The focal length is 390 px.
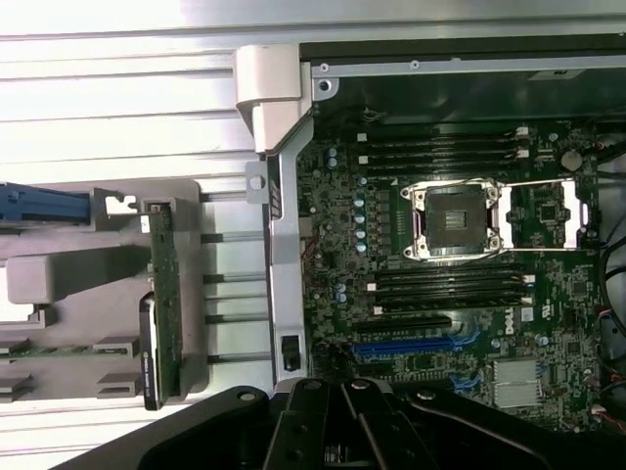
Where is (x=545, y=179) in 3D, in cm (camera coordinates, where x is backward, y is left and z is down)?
(-36.4, -22.2, -5.7)

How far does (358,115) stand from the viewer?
0.306 metres

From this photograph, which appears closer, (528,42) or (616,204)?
(528,42)

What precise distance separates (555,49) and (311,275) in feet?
0.799

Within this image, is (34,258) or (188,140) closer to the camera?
(34,258)

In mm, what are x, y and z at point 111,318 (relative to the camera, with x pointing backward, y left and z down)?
(-370, 193, 77)

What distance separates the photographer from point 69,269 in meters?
0.252

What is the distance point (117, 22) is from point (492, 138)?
37.4cm

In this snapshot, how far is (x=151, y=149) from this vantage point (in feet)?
1.218

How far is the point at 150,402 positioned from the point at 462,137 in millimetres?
354

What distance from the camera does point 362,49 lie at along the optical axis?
207mm

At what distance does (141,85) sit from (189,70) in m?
0.048

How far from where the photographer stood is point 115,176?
1.220ft

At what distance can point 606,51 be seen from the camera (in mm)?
212

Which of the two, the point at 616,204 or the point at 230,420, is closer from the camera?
the point at 230,420

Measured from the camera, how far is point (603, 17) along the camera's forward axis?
371mm

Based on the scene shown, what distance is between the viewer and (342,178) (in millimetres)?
358
